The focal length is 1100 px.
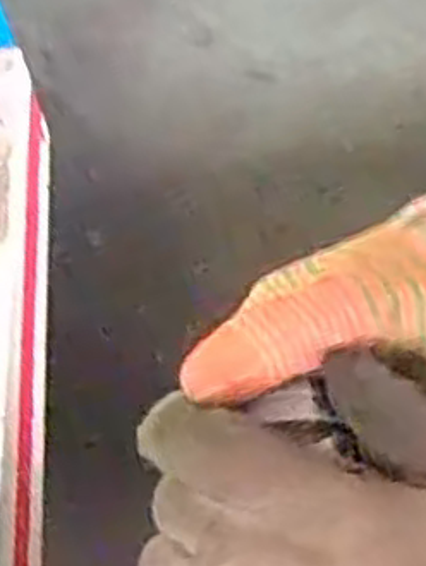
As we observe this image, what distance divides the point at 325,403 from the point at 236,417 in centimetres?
2.6

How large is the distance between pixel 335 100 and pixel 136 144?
1.053 feet

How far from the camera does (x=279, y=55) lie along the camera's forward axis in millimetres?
1733

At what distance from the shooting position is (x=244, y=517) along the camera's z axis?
308 millimetres

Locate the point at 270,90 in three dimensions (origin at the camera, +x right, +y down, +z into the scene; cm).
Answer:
(8.8, -29.8, 169.4)

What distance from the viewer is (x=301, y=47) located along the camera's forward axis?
5.733 ft

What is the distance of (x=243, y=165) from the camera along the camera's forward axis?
63.66 inches

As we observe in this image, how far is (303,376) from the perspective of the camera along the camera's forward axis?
0.318 meters

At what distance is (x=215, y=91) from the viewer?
1688 mm

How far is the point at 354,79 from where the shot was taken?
1.715 meters

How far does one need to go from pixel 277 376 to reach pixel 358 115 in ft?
4.609

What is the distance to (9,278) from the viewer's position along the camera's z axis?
0.721 m

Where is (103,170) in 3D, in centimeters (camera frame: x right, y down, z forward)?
(-15.6, -16.1, 156.1)

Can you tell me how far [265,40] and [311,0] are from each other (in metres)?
0.119

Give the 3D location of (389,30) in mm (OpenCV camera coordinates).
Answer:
(280, -405, 1761)

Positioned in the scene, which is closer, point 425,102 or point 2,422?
point 2,422

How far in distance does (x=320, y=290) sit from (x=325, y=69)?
1.448 metres

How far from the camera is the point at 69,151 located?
1.566 m

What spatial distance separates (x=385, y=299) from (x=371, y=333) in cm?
1.1
